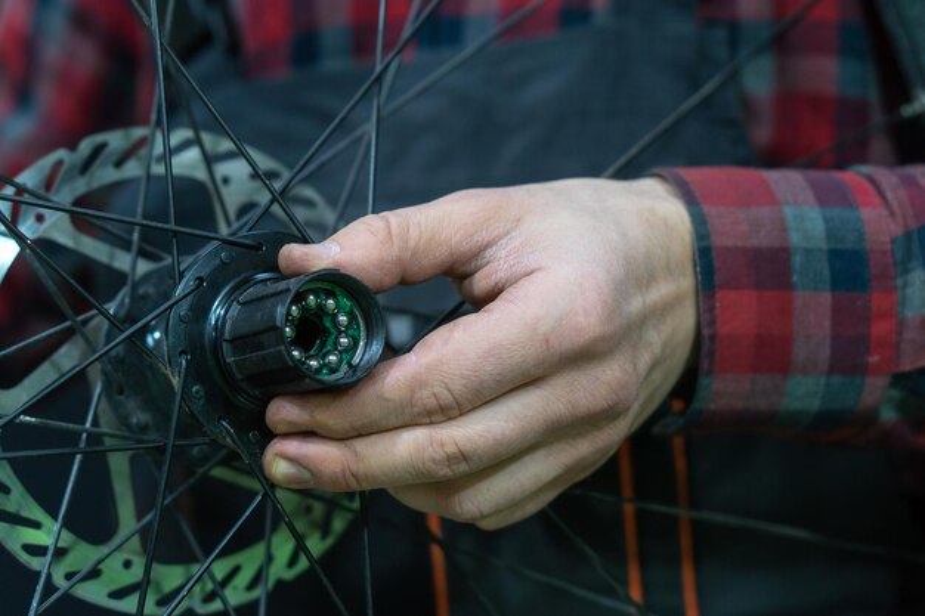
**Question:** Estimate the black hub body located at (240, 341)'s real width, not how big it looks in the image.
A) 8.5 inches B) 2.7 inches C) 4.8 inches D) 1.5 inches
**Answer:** B) 2.7 inches

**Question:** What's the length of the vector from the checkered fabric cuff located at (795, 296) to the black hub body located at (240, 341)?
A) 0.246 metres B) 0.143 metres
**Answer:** A) 0.246 metres

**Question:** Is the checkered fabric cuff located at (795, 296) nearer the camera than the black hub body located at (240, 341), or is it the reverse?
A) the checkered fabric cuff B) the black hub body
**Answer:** B) the black hub body

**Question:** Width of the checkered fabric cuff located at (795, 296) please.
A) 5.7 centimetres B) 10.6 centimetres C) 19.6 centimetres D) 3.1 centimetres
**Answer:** B) 10.6 centimetres

